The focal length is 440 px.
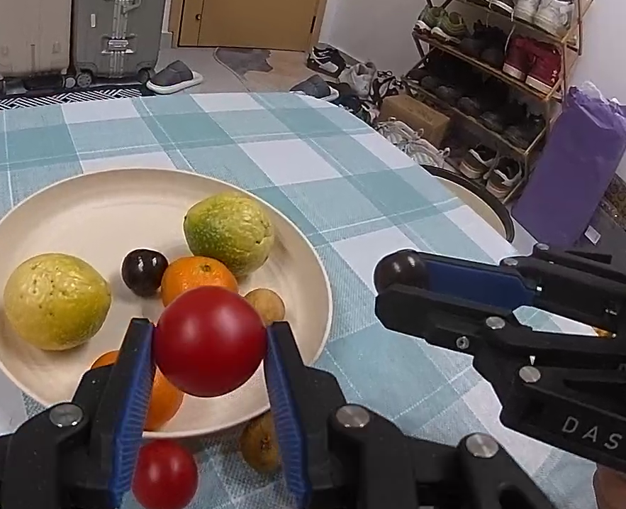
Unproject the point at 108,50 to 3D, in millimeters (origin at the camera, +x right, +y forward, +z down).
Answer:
(-785, 1453, -818)

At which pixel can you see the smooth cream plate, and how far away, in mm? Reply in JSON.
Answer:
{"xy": [296, 272], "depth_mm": 310}

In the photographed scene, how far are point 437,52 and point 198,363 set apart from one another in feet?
7.240

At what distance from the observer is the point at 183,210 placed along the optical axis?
1.092 ft

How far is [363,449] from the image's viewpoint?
0.247ft

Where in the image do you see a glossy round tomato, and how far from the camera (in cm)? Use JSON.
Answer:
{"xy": [209, 341], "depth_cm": 11.1}

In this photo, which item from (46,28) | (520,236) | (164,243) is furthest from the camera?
(520,236)

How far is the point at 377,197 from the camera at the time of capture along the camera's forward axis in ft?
1.497

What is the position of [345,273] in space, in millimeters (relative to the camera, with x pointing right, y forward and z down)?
(27, 351, 15)

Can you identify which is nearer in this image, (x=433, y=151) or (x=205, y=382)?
(x=205, y=382)

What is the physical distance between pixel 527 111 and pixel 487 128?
9.04 inches

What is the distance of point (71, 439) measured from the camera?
6.7cm

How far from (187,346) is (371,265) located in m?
0.270

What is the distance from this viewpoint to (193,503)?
0.608 feet

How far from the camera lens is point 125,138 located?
1.337 ft

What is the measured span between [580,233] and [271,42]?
2037 mm

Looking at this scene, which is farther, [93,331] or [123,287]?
[123,287]

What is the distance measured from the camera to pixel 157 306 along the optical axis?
0.264 meters

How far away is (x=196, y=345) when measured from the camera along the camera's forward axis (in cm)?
11.0
